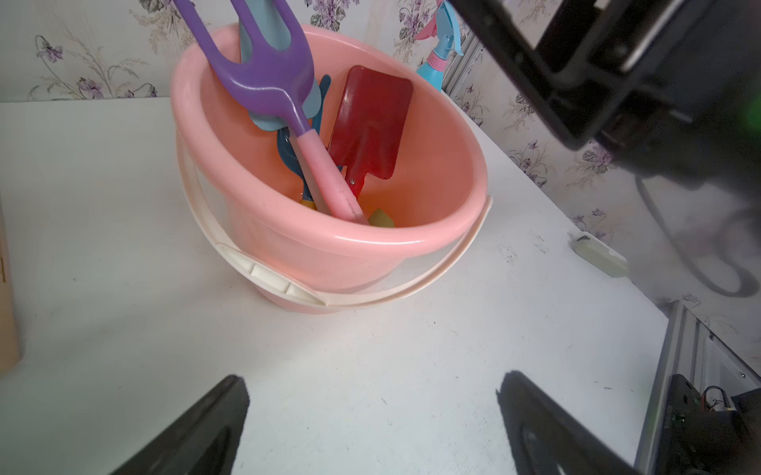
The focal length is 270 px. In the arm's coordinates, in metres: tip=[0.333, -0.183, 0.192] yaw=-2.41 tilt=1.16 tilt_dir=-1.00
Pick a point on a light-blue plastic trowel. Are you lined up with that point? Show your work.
Light-blue plastic trowel: at (268, 18)
Spot straight below the gripper: (305, 427)
Gap right in the picture ≈ -0.084 m
Gap up in the picture ≈ 0.199 m
Picture right, in the arm's axes = (cos(yaw), sin(yaw)) = (cos(-2.41), sin(-2.41)) = (-0.744, -0.668)
Picture up, in the arm's axes = (-sin(yaw), cos(yaw)) = (0.668, -0.744)
Move = gap right · picture right + gap up · picture up = -0.084 · (-0.744, -0.668) + 0.199 · (0.668, -0.744) = (0.195, -0.092) m
Target = tip + move = (0.333, -0.183) + (0.195, -0.092) = (0.528, -0.275) m
Distance to move = √(0.195² + (-0.092)²) = 0.216 m
Lined up (within 0.02 m)? 0.216 ≥ 0.02, so no
